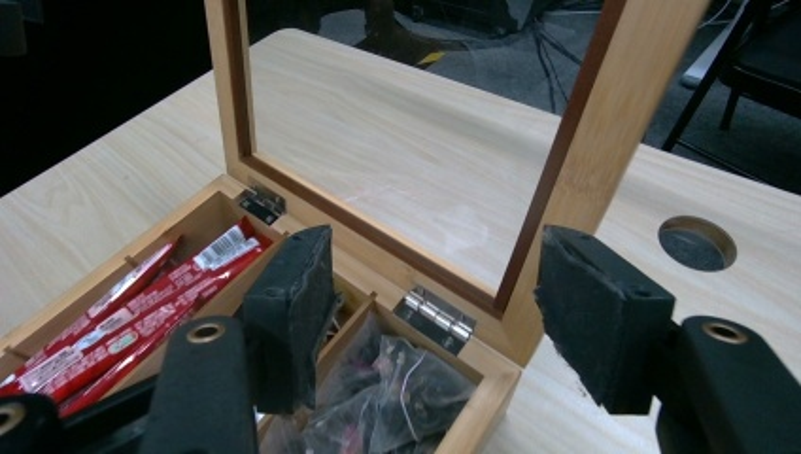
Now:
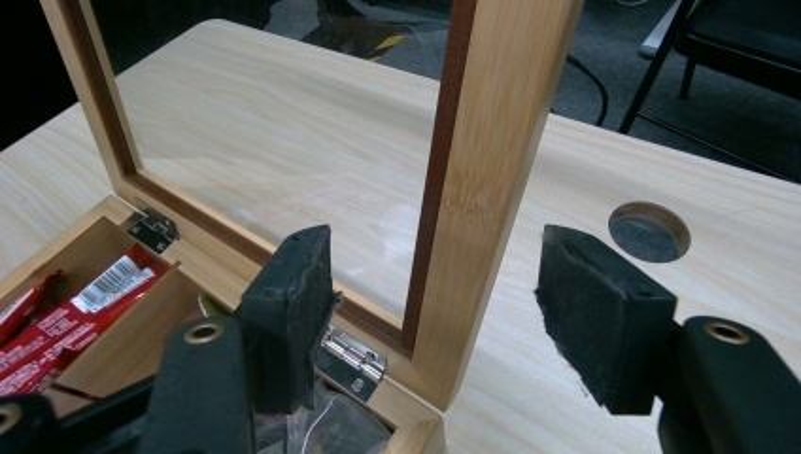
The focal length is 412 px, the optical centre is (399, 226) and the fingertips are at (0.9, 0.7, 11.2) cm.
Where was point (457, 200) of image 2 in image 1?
[570, 181]
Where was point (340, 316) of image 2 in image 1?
[438, 283]
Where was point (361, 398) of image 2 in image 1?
[452, 352]
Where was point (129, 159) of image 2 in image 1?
[247, 143]
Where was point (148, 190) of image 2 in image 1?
[262, 170]
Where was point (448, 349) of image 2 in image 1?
[533, 315]
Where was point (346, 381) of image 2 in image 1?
[437, 339]
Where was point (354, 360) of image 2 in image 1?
[445, 322]
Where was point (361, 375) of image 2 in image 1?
[451, 334]
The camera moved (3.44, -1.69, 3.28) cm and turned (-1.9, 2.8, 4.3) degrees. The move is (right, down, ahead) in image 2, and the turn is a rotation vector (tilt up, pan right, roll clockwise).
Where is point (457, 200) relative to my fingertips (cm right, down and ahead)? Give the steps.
In image 1: (570, 181)
Lens distortion: small
With the camera's turn undone = (570, 181) rotated by (1.9, -2.8, -4.3) degrees = (543, 156)
Parallax in x = 543 − 457 = 86 px
Pixels from centre = 543 − 399 = 144 px
Depth = (focal length × move right − pixels from centre × move ahead) ÷ parallax = (412 × 3.44 − 144 × 3.28) ÷ 86 = (1417.28 − 472.32) ÷ 86 = 944.96 ÷ 86 = 11.0 cm
Right of the camera = (x − centre x) × depth ÷ focal length = (457 − 399) × 11.0 ÷ 412 = 1.5 cm
Down from the camera = (y − centre y) × depth ÷ focal length = (200 − 226) × 11.0 ÷ 412 = -0.7 cm
From the fingertips = (right, down, depth) − fingertips = (1.5, -0.7, 11.0) − (0.9, 0.7, 11.2) = (0.6, -1.4, -0.2) cm
Is that point where the fingertips would close? maybe
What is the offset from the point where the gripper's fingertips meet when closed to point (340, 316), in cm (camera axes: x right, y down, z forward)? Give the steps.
In image 1: (438, 283)
Lens distortion: small
With the camera's turn undone = (438, 283) rotated by (1.9, -2.8, -4.3) degrees = (421, 267)
Parallax in x = 421 − 340 = 81 px
Pixels from centre = 421 − 399 = 22 px
Depth = (focal length × move right − pixels from centre × move ahead) ÷ parallax = (412 × 3.44 − 22 × 3.28) ÷ 81 = (1417.28 − 72.16) ÷ 81 = 1345.12 ÷ 81 = 16.6 cm
Right of the camera = (x − centre x) × depth ÷ focal length = (340 − 399) × 16.6 ÷ 412 = -2.4 cm
Down from the camera = (y − centre y) × depth ÷ focal length = (316 − 226) × 16.6 ÷ 412 = 3.6 cm
From the fingertips = (right, down, depth) − fingertips = (-2.4, 3.6, 16.6) − (0.9, 0.7, 11.2) = (-3.3, 2.9, 5.4) cm
Is that point where the fingertips would close? no
